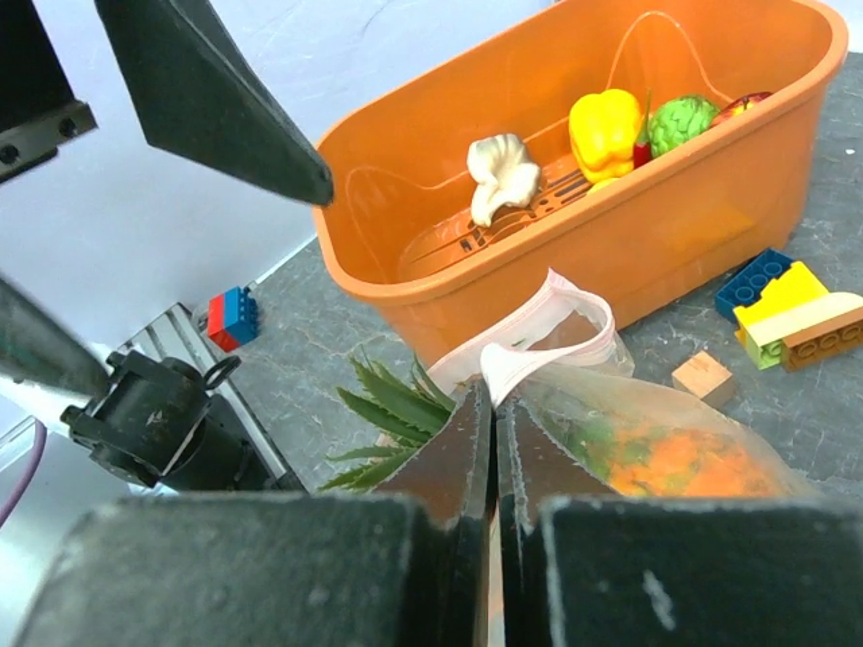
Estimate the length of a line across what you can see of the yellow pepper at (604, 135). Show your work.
True span: about 6.3 cm
Edge pixels: (572, 144), (639, 127)
Span in the image = sqrt((639 - 572)^2 + (144 - 127)^2) = 69 px
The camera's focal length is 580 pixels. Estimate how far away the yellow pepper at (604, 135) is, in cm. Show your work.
Distance from the camera = focal length * true span / span in the image = 580 * 6.3 / 69 = 53.0 cm
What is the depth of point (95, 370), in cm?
12.8
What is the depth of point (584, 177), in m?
0.594
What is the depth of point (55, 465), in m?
0.616
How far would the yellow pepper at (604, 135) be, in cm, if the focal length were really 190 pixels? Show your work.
Distance from the camera = focal length * true span / span in the image = 190 * 6.3 / 69 = 17.3 cm
